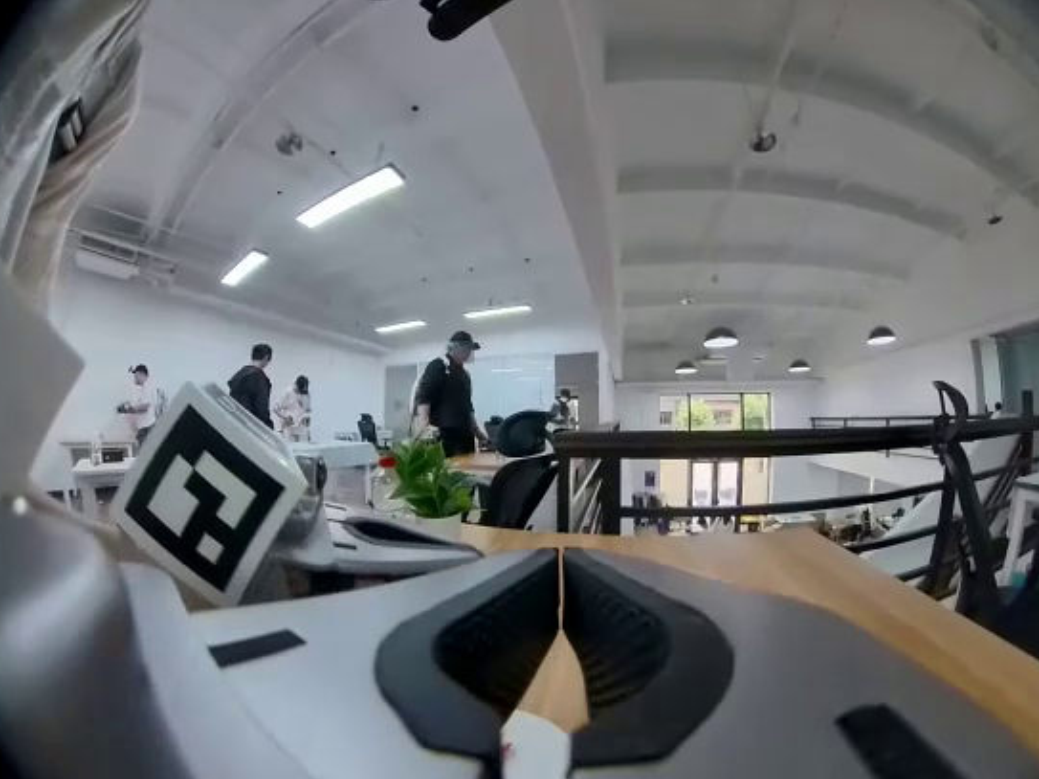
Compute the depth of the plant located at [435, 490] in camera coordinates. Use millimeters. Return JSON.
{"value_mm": 575}
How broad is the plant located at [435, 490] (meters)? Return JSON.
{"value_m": 0.159}
